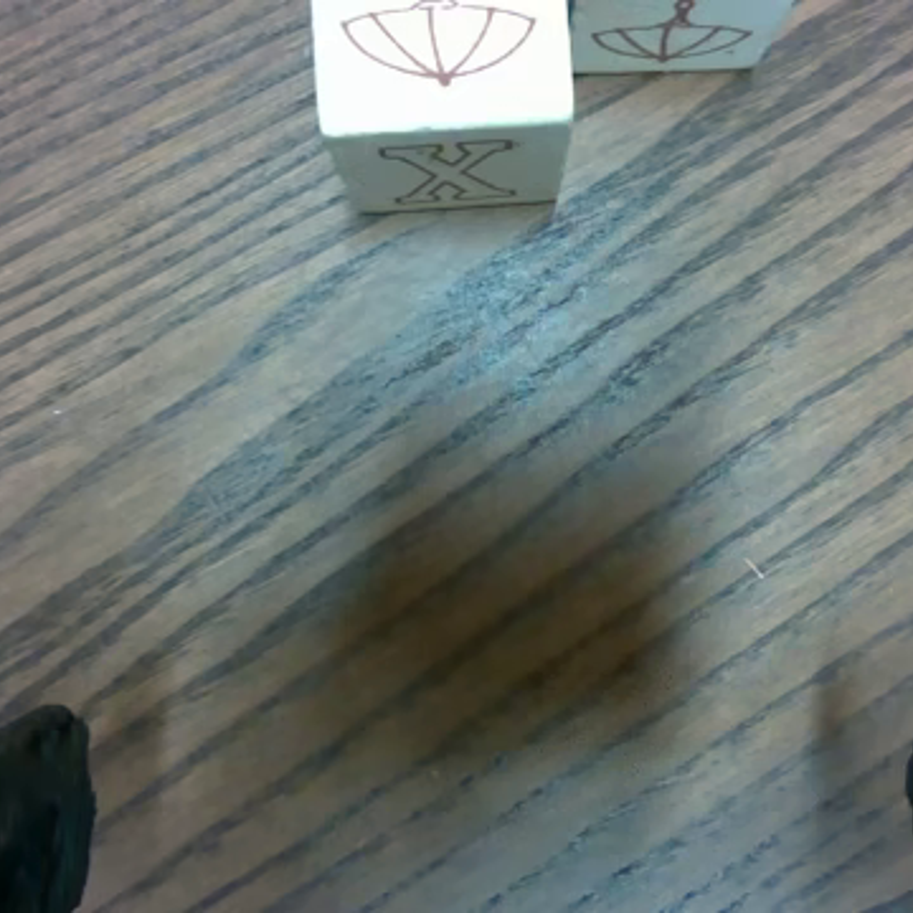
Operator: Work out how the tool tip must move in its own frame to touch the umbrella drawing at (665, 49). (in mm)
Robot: You'd move 21 mm right, 75 mm up and 59 mm forward.
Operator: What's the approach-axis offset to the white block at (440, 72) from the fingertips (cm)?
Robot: The white block at (440, 72): 3.2 cm.
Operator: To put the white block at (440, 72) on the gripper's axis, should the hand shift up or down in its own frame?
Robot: In the gripper frame, pointing straight at the white block at (440, 72) requires the gripper to move up.
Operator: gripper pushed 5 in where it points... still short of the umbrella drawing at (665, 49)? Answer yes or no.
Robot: no
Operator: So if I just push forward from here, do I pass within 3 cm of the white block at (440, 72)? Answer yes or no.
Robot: no
